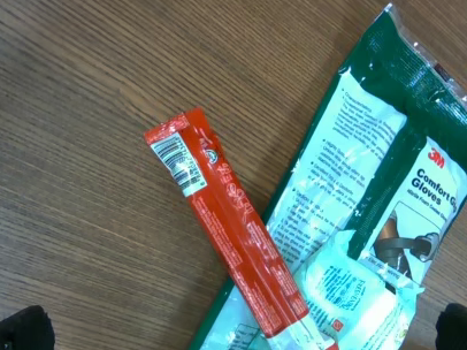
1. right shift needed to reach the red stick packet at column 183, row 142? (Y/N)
N
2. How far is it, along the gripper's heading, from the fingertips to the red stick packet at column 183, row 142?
Around 4.4 inches to go.
